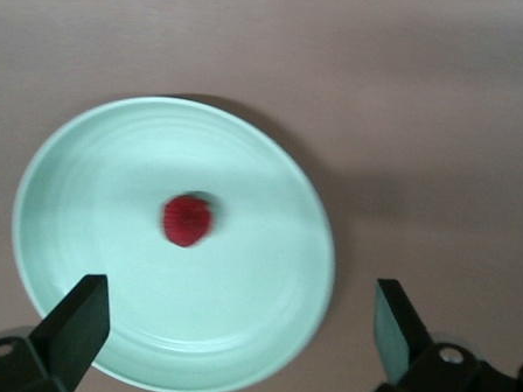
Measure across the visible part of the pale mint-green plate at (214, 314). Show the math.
True size: about 19.9 cm
Edges: (56, 133), (294, 356)
Size in pixels = sqrt((294 - 56)^2 + (356 - 133)^2) = 326 px
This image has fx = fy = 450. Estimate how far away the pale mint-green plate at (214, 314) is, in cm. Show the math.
Distance = focal length * true size / size in pixels = 450 * 19.9 / 326 = 27.5 cm
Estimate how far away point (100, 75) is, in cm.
28.0
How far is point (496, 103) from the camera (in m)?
0.259
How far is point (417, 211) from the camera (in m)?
0.279
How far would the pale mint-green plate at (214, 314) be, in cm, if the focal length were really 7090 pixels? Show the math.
Distance = focal length * true size / size in pixels = 7090 * 19.9 / 326 = 432.8 cm
